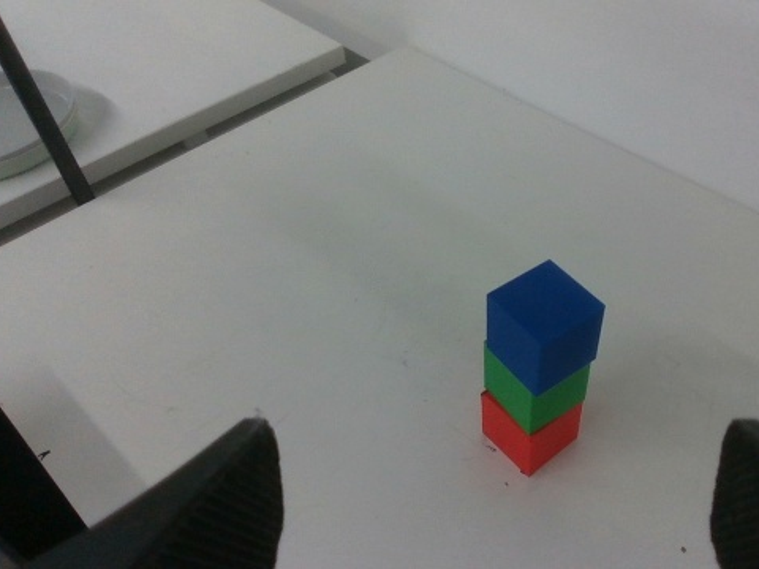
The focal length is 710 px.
More than 0.2 m wide: is that true of the blue cube located at x=544, y=313?
nope
What's the distance from my viewpoint to the pale round dish?
0.745 m
